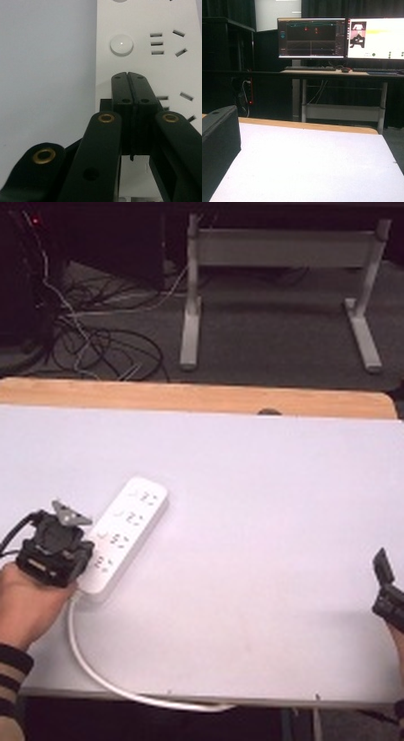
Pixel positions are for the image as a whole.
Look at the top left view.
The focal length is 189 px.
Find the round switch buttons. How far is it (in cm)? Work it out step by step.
Position in the image: (122, 43)
Edges: (109, 45), (133, 45)
Size in the image = 133 − 109 = 24 px
Actual size ≈ 1.5 cm
Depth = focal length × actual size / size in the image = 189 × 1.5 / 24 = 11.8 cm
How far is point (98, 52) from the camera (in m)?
0.123
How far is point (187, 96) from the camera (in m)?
0.112
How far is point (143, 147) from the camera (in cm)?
8.5
